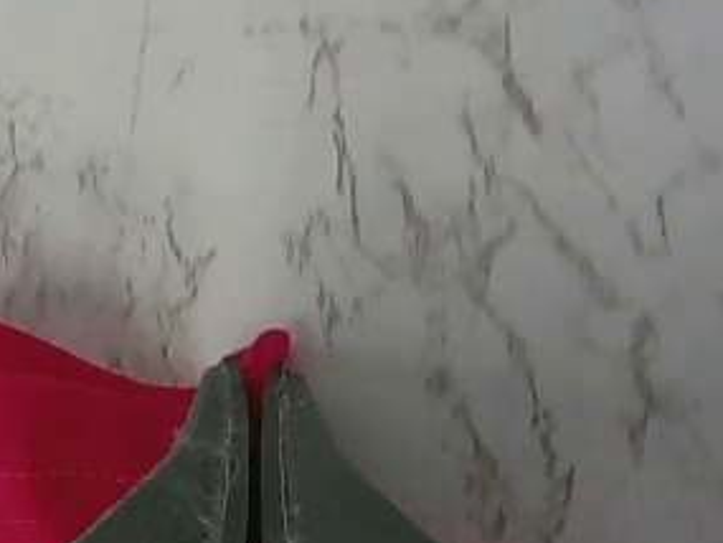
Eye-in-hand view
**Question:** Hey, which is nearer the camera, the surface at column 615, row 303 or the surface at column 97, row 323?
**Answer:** The surface at column 615, row 303

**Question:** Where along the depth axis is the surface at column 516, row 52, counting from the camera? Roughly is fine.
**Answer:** 15 centimeters

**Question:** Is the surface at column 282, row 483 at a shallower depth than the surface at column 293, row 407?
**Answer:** Yes

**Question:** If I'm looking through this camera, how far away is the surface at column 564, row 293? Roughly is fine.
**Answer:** 14 centimeters

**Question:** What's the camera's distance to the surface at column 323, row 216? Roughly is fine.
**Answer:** 16 centimeters

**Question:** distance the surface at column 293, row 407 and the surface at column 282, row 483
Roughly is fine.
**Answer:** 3 centimeters

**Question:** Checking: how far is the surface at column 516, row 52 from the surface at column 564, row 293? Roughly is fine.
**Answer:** 4 centimeters

